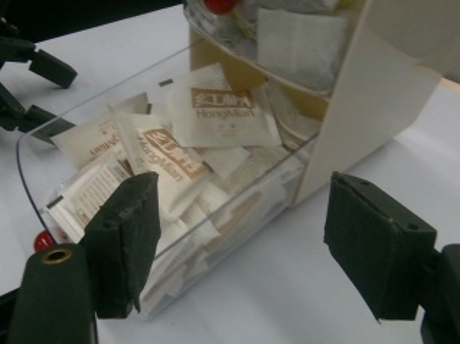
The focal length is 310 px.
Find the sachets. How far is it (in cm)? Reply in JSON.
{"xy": [198, 114], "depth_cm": 20.3}
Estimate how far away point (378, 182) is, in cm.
25.2
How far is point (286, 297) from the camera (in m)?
0.186
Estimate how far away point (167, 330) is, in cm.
17.1
